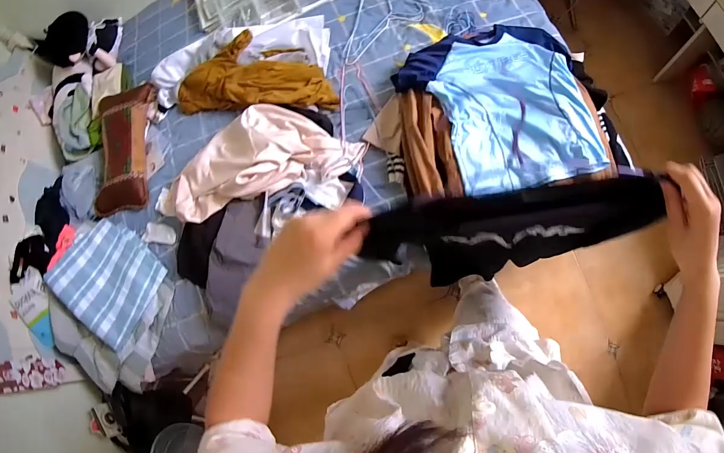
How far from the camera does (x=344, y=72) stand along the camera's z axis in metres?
1.101

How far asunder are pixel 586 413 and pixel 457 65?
3.134ft

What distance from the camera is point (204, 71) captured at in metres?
1.118

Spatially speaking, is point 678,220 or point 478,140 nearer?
point 678,220

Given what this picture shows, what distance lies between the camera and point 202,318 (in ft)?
3.454

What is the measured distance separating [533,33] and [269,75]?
2.771 feet

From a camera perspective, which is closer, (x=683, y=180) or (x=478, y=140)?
(x=683, y=180)

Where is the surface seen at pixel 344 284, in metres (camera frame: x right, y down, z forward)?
(-0.050, 0.157, 1.011)

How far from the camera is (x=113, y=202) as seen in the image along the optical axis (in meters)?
1.131

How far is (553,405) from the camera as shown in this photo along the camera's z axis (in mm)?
260

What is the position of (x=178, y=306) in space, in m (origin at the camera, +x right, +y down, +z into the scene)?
(-0.601, 0.259, 1.079)

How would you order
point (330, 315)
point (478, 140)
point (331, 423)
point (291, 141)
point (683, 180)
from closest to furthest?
point (683, 180) → point (331, 423) → point (478, 140) → point (291, 141) → point (330, 315)

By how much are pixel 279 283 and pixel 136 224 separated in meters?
1.130

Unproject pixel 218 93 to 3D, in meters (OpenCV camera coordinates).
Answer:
(-0.492, -0.425, 1.116)

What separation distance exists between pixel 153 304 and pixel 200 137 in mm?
584

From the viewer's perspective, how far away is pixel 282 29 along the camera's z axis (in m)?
1.111

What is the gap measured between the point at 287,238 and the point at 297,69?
2.929ft

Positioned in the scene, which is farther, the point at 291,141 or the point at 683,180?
the point at 291,141

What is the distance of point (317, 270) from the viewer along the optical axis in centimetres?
35.8

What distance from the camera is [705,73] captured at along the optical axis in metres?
1.113

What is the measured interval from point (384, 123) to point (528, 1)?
68.9 cm

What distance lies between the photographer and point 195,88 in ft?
3.791

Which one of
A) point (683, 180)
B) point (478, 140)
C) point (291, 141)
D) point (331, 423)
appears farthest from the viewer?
point (291, 141)
